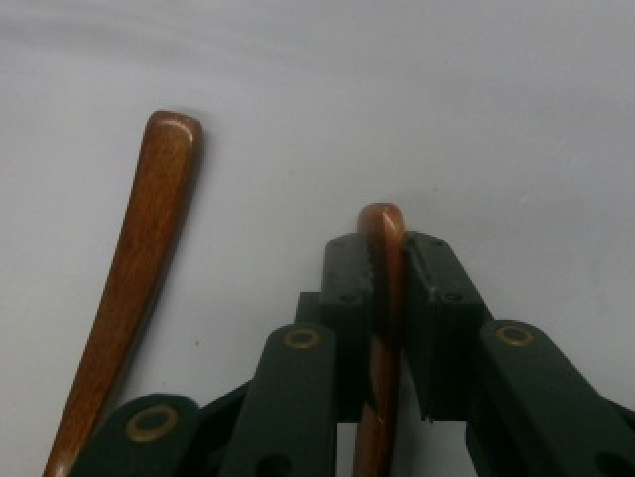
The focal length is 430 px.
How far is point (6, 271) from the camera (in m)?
0.124
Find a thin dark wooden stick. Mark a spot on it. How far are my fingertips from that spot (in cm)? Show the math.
Where the fingertips would meet: pixel (379, 264), depth: about 11.2 cm
Thin dark wooden stick: pixel (171, 144), depth: about 11.3 cm
Ahead = object depth - fingertip depth = 11.3 - 11.2 = 0.1 cm
Right of the fingertips: about -5.5 cm
Down from the fingertips: about -3.2 cm
Total distance = sqrt(ahead^2 + right^2 + down^2) = sqrt(0.1^2 + (-5.5)^2 + (-3.2)^2) = 6.4 cm
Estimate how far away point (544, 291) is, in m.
0.108
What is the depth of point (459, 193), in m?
0.113
